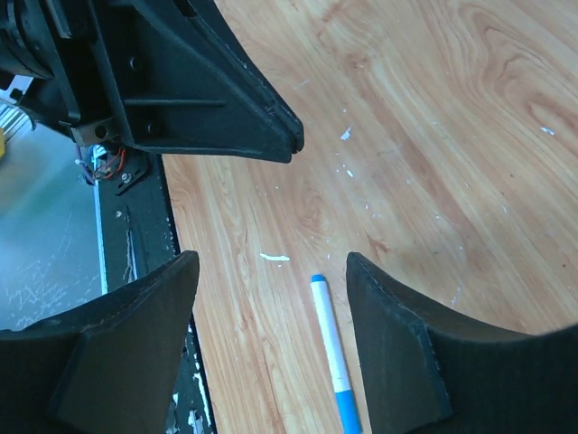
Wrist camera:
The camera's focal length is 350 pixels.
The lateral offset of the blue-capped marker from the gripper fingertips is 4.2 cm right.
Along the camera's viewing axis, the blue-capped marker is 28.7 cm out.
